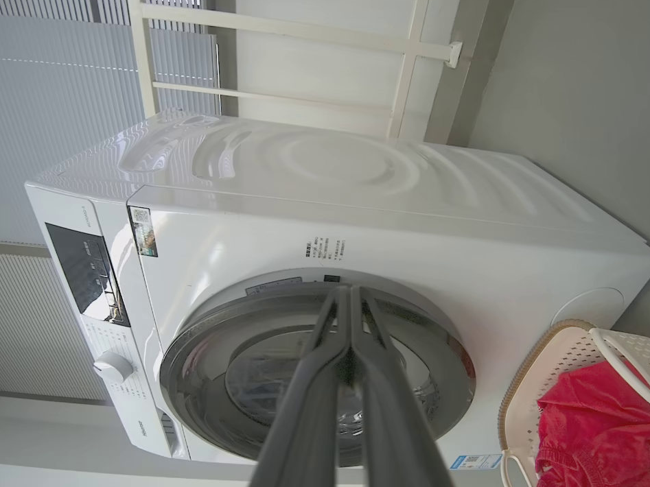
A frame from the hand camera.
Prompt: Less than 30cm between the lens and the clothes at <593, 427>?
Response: no

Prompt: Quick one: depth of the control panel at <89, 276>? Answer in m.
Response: 0.433m

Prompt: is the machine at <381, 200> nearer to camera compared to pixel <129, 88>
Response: yes

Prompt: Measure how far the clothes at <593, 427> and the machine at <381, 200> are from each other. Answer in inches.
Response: 15.6in

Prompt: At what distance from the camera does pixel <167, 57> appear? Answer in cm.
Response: 105.8cm

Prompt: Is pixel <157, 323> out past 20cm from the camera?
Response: yes

